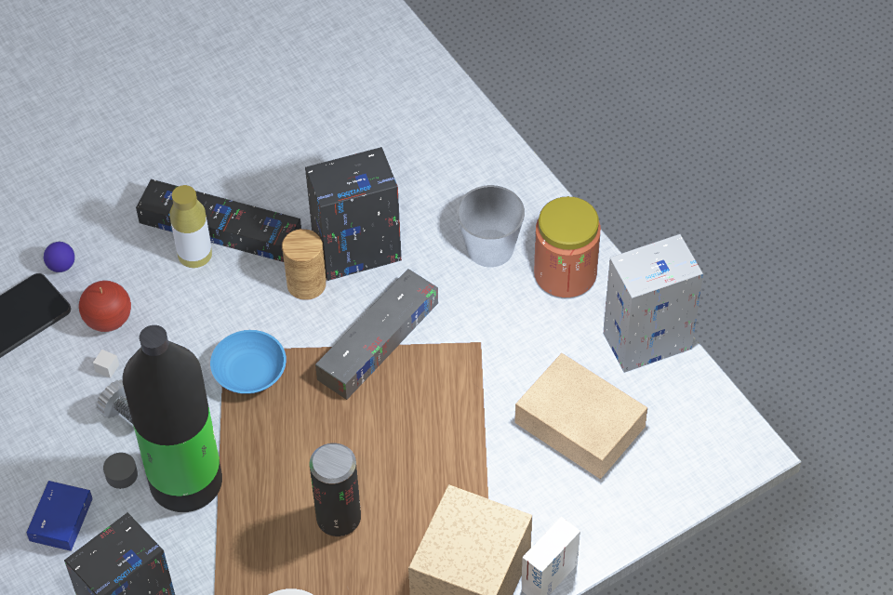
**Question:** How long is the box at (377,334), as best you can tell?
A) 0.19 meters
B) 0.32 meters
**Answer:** A)

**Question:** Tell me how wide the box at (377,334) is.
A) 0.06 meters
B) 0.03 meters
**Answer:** A)

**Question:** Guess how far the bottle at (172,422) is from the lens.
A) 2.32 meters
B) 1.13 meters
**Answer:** A)

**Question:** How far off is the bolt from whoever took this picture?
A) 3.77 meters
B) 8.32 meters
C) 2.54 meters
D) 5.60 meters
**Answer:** C)

